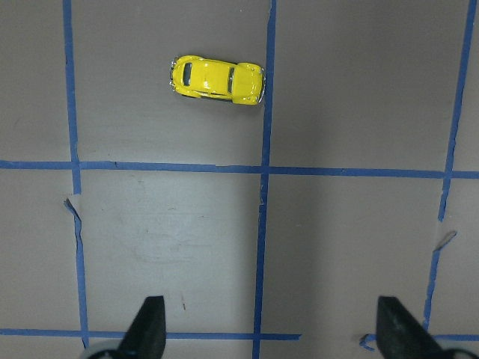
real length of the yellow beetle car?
113 mm.
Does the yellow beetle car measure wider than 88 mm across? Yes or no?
No.
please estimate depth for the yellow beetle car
397 mm.
